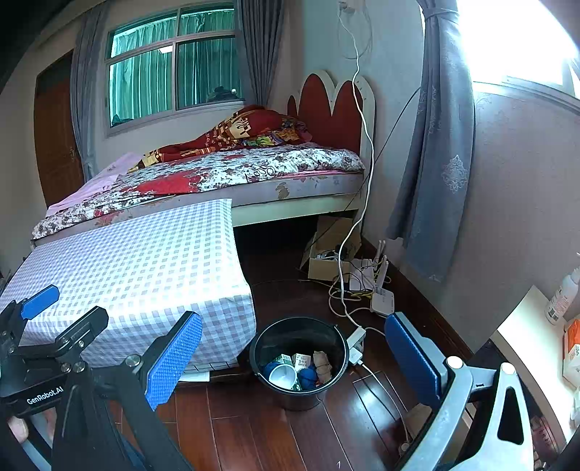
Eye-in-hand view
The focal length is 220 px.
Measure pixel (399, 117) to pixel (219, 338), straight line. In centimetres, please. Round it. About 105 centimetres.
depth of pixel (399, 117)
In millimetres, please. That's 765 millimetres.
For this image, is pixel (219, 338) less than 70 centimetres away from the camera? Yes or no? Yes
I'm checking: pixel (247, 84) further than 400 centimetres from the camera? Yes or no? No
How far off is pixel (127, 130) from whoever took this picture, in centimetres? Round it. I'd estimate 159 centimetres.
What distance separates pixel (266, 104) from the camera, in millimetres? Approximately 1887 millimetres.
